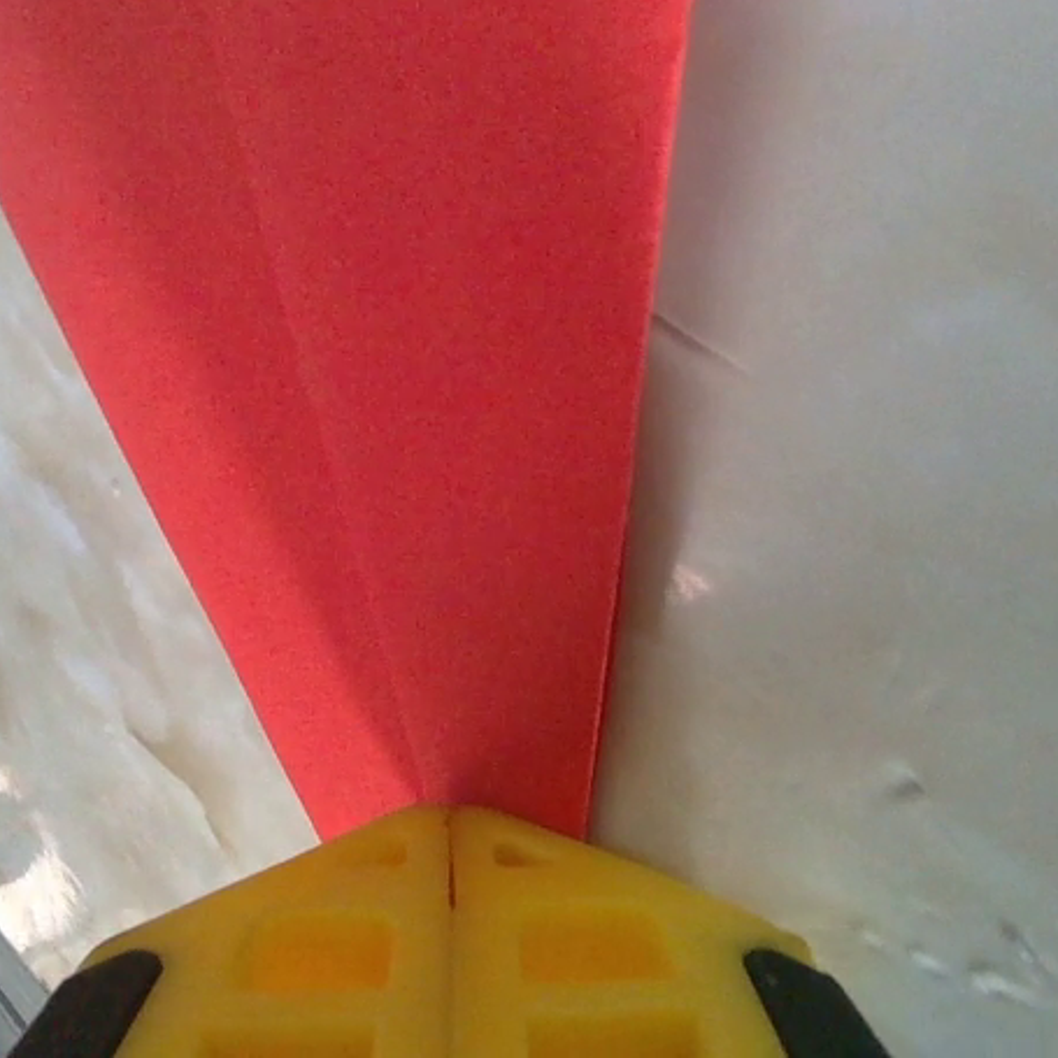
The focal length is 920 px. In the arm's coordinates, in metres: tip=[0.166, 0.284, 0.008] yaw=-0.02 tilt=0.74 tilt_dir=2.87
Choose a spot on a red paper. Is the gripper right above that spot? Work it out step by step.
Red paper: at (401, 361)
Going straight down, the gripper lands at: (463, 845)
Error right in the picture ≈ -0.006 m
Error up in the picture ≈ 0.050 m
Picture right, in the arm's axes = (cos(yaw), sin(yaw)) = (cos(-0.02), sin(-0.02)) = (1.000, -0.020)
Picture up, in the arm's axes = (-sin(yaw), cos(yaw)) = (0.020, 1.000)
Move = error right · picture right + error up · picture up = -0.006 · (1.000, -0.020) + 0.050 · (0.020, 1.000) = (-0.005, 0.050) m
Target = tip + move = (0.166, 0.284) + (-0.005, 0.050) = (0.161, 0.334) m
Length of the move = √((-0.005)² + 0.050²) = 0.050 m
Lined up (within 0.02 m)? 0.050 ≥ 0.02, so no
